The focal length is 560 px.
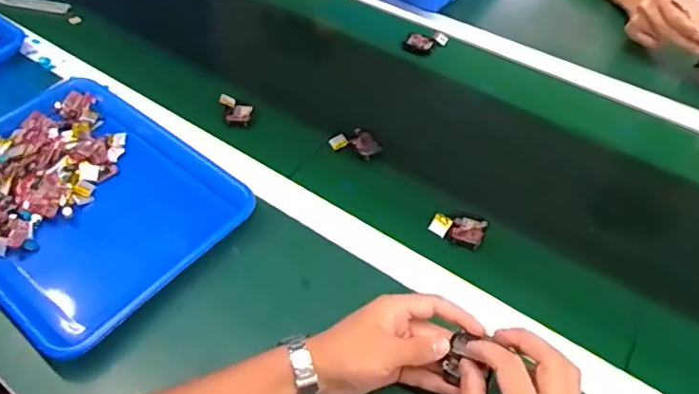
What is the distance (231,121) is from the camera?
69.4 centimetres

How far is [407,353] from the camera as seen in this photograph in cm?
45.2

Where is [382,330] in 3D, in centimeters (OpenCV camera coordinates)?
(2.5, 10.6, 45.5)

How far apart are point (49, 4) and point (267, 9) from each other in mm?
397

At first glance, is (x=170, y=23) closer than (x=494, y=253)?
No

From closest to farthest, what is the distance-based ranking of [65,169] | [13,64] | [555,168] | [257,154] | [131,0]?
[65,169]
[257,154]
[13,64]
[131,0]
[555,168]

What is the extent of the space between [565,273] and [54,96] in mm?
638

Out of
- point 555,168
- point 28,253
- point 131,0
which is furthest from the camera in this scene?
point 555,168

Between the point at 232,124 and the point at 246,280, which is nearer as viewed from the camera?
the point at 246,280

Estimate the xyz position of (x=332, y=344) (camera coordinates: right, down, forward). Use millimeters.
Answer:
(-14, 117, 455)

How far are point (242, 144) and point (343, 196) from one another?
148 millimetres

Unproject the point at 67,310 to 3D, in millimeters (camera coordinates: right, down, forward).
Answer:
(-264, 107, 515)

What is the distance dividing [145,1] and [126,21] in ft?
0.151

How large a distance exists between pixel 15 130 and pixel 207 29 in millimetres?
450

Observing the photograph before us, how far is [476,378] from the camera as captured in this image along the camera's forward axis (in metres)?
0.441

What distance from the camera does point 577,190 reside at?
50.37 inches

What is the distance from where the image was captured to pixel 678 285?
1.116 m

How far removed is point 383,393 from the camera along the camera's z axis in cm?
48.7

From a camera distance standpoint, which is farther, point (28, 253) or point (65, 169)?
point (65, 169)

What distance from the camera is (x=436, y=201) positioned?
0.618 meters

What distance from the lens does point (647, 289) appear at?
45.64 inches

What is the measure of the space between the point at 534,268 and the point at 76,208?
48.8 cm

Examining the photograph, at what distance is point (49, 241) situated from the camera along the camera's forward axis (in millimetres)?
563
